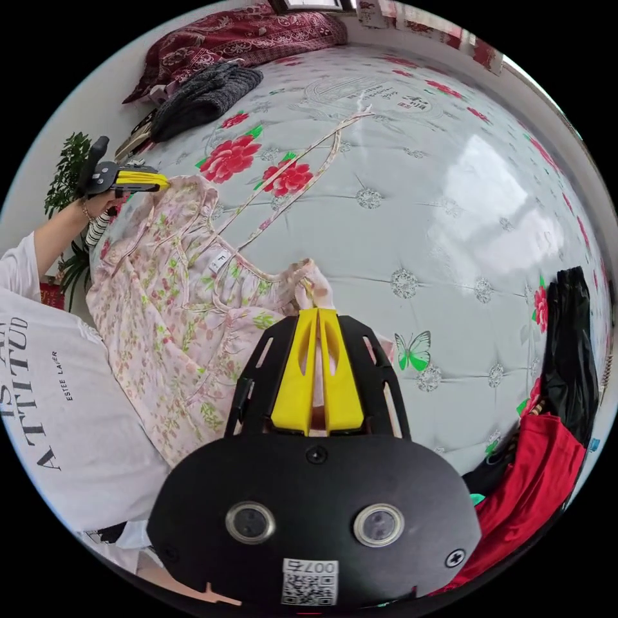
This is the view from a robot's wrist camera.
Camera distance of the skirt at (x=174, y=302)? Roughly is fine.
The skirt at (x=174, y=302) sits 22cm from the camera.
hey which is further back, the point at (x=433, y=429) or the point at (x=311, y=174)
Ranking the point at (x=433, y=429) and the point at (x=311, y=174) by depth, the farther comes out as the point at (x=311, y=174).
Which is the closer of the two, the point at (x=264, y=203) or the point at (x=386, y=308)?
Of the point at (x=386, y=308) and the point at (x=264, y=203), the one nearer the lens is the point at (x=386, y=308).
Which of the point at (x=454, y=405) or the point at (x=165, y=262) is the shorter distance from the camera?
Of the point at (x=165, y=262) and the point at (x=454, y=405), the one nearer the lens is the point at (x=454, y=405).
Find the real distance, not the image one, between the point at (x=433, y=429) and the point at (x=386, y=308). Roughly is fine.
Straight-line distance, the point at (x=433, y=429) to the point at (x=386, y=308): 16cm.
